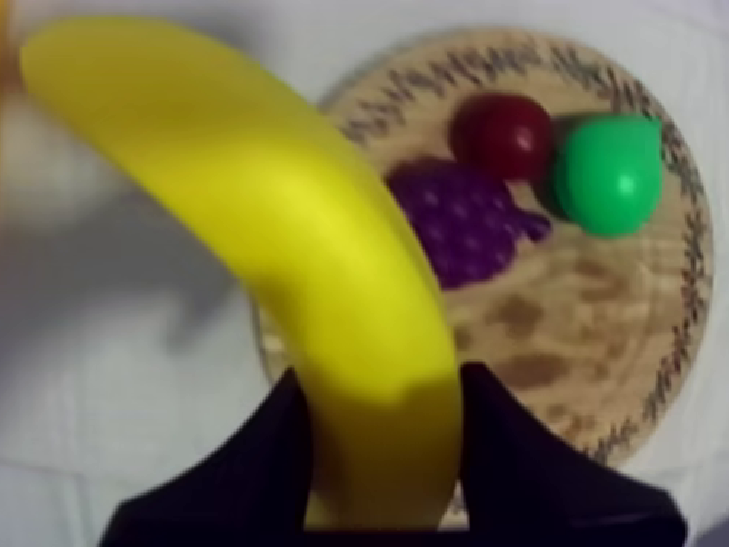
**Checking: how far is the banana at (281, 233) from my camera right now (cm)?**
9.7 cm, roughly.

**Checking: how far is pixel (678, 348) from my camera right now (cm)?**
38.5 cm, roughly.

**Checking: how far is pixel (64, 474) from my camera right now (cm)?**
32.6 cm, roughly.

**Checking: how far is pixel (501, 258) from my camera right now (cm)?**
30.3 cm, roughly.

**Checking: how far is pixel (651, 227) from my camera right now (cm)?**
37.0 cm, roughly.

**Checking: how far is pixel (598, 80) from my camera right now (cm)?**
33.5 cm, roughly.

